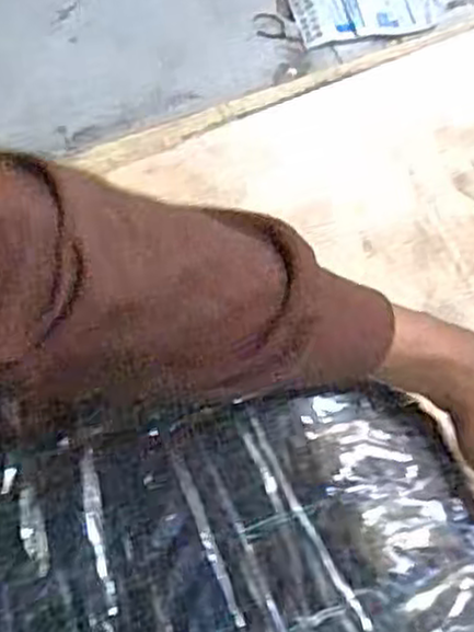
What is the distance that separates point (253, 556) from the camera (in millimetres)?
408

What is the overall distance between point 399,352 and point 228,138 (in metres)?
0.43

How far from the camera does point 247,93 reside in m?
0.79

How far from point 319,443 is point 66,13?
2.051ft

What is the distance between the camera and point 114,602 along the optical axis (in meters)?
0.43

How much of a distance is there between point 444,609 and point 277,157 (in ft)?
1.46

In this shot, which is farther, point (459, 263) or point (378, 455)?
point (459, 263)

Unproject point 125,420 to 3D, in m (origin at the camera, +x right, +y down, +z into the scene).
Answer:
(-0.056, 0.051, 0.431)

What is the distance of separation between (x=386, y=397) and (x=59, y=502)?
176 mm

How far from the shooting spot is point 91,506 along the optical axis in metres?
0.43

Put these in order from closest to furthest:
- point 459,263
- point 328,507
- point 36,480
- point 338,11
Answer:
1. point 328,507
2. point 36,480
3. point 459,263
4. point 338,11

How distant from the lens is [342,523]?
0.40 meters

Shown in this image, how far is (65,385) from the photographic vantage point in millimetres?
321

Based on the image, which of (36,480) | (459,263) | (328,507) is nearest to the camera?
(328,507)

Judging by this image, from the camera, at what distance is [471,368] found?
0.38 m

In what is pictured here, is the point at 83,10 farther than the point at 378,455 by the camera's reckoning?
Yes

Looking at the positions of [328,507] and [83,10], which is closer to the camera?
[328,507]

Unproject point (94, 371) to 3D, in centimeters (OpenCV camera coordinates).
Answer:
(-5.4, 2.0, 32.1)

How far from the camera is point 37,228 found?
0.28 metres

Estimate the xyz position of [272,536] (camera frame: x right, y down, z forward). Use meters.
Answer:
(0.018, 0.102, 0.406)

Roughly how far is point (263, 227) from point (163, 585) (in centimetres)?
18.5

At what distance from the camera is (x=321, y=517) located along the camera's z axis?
1.318ft

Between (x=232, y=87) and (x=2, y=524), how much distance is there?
1.678 feet
